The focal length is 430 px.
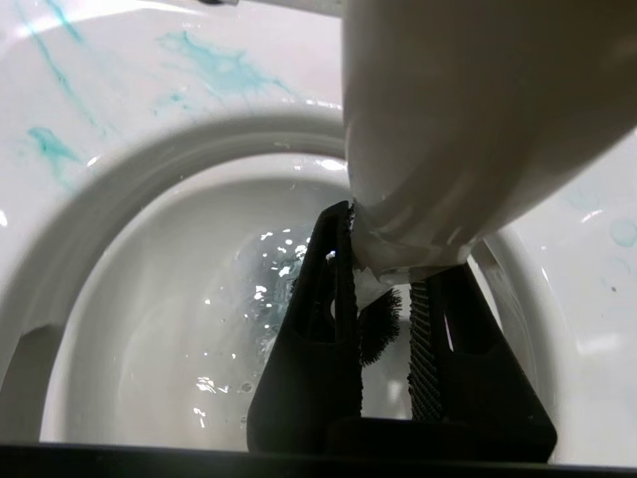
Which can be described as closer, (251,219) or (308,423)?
(308,423)

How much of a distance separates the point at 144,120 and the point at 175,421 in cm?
23.2

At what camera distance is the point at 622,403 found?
0.202 meters

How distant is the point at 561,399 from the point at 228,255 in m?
0.244

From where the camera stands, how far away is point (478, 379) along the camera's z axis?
0.077 m

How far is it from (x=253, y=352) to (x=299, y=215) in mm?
133

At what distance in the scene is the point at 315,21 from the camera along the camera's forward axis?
0.216 m

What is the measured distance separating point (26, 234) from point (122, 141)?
64mm

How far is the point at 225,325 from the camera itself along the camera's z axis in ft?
1.190

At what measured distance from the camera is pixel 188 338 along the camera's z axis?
13.44 inches

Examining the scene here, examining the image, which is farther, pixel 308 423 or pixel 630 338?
pixel 630 338

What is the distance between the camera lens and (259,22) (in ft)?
0.713

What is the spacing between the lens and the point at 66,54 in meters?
0.219

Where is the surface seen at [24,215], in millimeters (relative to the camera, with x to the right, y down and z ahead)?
(-143, -11, 213)

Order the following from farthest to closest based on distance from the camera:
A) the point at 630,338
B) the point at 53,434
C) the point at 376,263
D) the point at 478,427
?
the point at 53,434
the point at 630,338
the point at 376,263
the point at 478,427

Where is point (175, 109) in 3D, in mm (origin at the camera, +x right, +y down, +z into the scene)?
(-71, -64, 215)

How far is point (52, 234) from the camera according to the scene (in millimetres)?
219

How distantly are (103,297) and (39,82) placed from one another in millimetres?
132

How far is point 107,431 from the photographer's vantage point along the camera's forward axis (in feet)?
0.973

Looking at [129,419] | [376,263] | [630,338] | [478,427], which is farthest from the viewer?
[129,419]

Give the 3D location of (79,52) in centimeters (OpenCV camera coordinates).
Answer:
(-11.9, -9.3, 21.8)

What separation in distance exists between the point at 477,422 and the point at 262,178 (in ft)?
0.771
